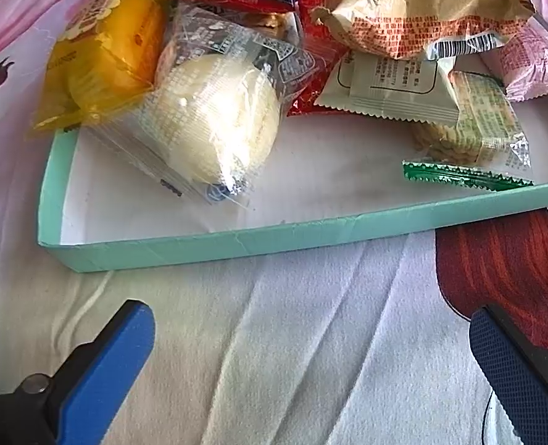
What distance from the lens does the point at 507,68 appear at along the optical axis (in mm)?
161

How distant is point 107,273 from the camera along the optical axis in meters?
0.161

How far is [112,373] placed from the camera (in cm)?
8.6

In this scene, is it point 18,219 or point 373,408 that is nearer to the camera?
point 373,408

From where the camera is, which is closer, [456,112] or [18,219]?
[456,112]

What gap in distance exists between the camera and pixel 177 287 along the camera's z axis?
0.155m

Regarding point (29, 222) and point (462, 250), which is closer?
point (462, 250)

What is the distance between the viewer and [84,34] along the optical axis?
13.4 cm

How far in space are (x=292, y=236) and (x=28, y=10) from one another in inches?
14.86

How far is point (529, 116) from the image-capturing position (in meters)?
0.177

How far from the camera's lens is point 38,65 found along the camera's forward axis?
0.239 m

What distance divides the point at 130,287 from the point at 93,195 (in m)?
0.056

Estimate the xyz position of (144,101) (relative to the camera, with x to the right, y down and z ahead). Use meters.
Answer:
(-0.051, -0.046, 0.135)

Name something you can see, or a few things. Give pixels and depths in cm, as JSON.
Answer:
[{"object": "cartoon-print blanket", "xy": [302, 375], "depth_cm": 13.5}, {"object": "teal tray", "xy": [333, 230], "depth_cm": 14.2}]

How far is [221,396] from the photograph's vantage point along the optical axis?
0.439 feet

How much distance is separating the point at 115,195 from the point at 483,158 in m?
0.176

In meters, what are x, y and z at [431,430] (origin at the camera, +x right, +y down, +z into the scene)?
(0.057, 0.081, 0.120)

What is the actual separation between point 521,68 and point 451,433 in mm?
178
